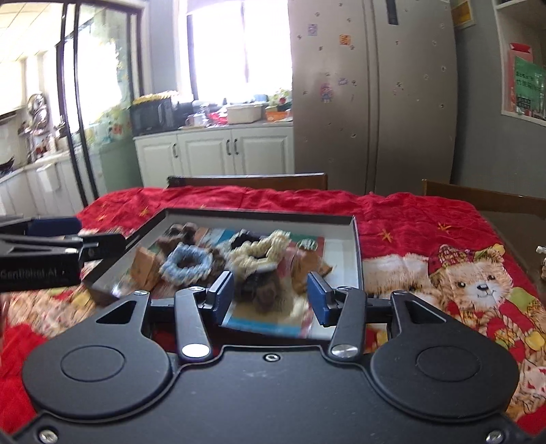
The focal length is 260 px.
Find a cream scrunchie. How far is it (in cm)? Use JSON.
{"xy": [243, 262], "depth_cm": 26.5}
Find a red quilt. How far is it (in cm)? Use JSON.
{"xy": [433, 247], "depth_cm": 32.1}
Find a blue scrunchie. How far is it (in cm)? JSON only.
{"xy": [179, 276], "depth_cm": 26.5}
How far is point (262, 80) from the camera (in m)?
1.901
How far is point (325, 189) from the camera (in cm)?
58.8
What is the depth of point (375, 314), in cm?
8.6
